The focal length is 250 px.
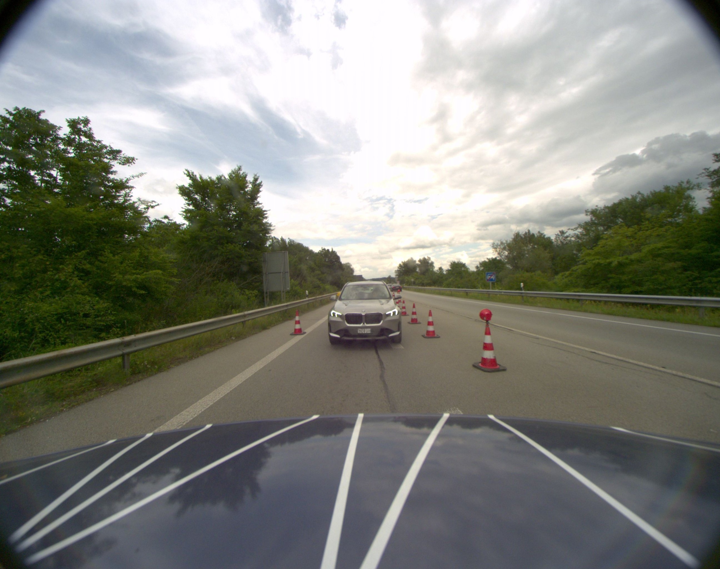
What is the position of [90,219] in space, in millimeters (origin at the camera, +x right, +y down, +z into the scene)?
(-7028, -1766, 6560)

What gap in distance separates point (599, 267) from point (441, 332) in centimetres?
1315

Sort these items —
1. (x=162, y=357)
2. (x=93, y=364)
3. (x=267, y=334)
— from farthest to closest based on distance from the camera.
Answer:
(x=267, y=334) > (x=162, y=357) > (x=93, y=364)

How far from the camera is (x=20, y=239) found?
6.56m

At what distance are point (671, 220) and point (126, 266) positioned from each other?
25356mm

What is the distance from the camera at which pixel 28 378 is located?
319 cm

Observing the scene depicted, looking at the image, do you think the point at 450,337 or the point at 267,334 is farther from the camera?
the point at 267,334

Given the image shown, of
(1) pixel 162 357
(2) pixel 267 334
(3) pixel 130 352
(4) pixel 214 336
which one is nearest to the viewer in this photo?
(3) pixel 130 352

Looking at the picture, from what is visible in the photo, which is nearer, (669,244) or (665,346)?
(665,346)

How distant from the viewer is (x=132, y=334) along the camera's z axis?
744 centimetres

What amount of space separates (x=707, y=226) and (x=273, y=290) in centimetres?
2299

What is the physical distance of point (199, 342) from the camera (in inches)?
265

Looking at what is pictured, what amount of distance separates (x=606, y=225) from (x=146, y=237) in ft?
279

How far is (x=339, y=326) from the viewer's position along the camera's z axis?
5.80 meters

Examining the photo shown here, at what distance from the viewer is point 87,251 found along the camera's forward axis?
647cm

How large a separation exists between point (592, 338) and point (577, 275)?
12.6m

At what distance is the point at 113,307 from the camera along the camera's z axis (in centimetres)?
677

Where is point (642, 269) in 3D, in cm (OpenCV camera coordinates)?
(1633, -100, 1466)

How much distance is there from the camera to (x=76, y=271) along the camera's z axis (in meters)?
6.15

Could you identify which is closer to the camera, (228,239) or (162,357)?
(162,357)

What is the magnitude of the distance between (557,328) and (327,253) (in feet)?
142

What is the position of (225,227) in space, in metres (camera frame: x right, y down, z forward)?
(-8.14, -3.59, 15.10)

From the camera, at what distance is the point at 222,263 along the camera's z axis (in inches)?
580
